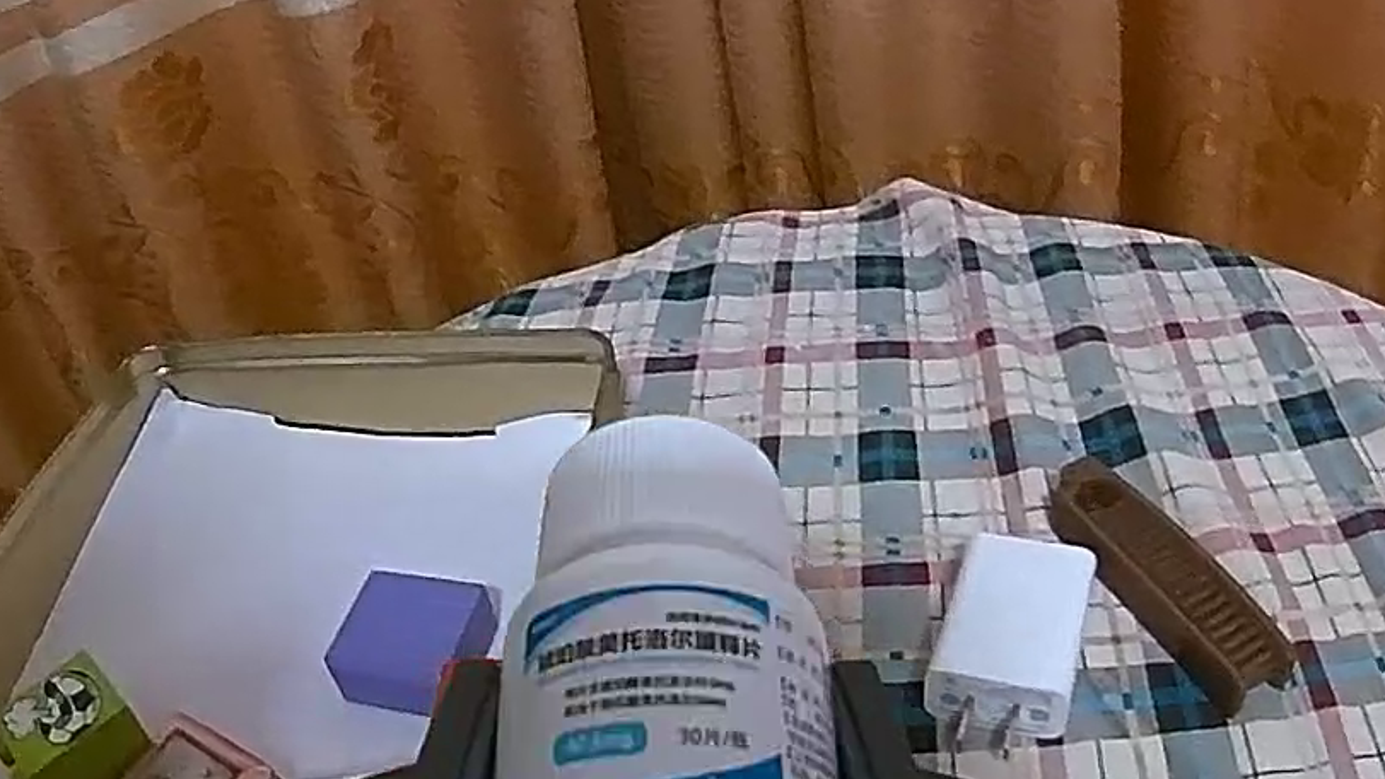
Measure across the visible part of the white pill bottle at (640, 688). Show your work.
Physical size ~ 3.2 cm
Edges: (502, 688), (827, 688)
Size in the image = 827 - 502 = 325 px
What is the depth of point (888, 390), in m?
0.38
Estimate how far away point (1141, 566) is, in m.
0.28
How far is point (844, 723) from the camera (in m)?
0.10
